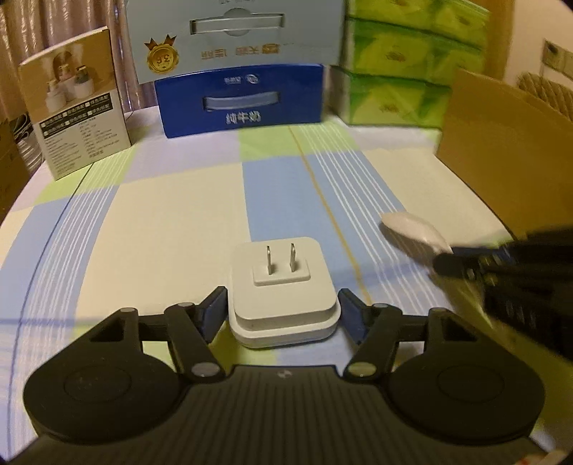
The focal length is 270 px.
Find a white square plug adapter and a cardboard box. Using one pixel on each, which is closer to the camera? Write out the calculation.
White square plug adapter: at (283, 299), depth ≈ 12.8 cm
Cardboard box: at (506, 142), depth ≈ 19.1 cm
Depths: 12.8 < 19.1
Closer to the camera: white square plug adapter
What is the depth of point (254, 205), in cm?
23.5
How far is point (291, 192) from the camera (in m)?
0.248
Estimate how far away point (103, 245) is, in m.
0.197
